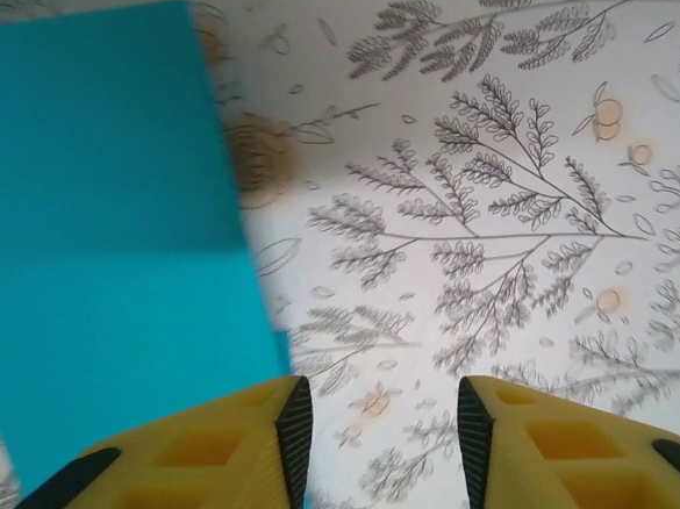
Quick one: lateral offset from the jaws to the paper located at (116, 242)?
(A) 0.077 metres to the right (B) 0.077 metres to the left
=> (B)
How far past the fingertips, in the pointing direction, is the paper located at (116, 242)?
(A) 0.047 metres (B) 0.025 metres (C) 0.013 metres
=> (A)
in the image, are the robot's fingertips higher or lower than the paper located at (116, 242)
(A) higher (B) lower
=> (B)
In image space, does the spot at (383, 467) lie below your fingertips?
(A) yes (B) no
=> (A)
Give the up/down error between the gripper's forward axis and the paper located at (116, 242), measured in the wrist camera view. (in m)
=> 0.012 metres up
